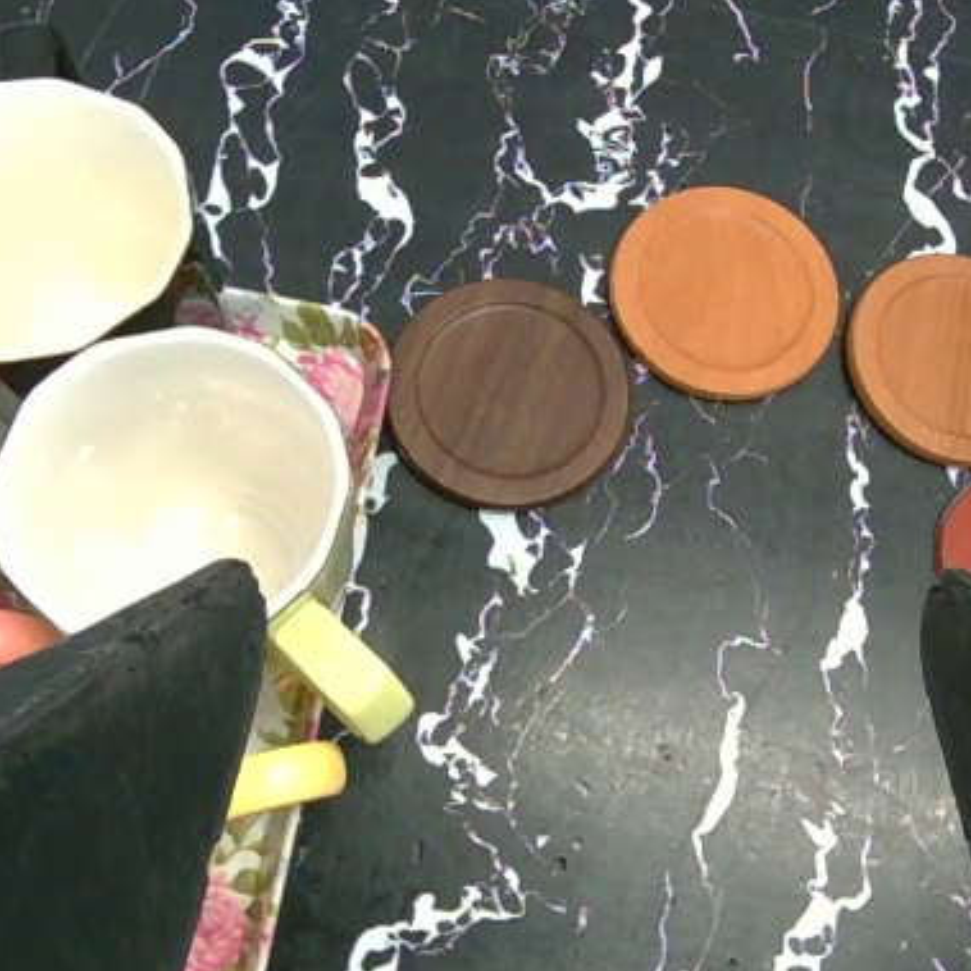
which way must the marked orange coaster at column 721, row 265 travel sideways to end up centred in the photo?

left

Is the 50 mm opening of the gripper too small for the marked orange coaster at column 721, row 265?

yes

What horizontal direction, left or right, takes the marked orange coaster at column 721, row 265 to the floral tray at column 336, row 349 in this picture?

left

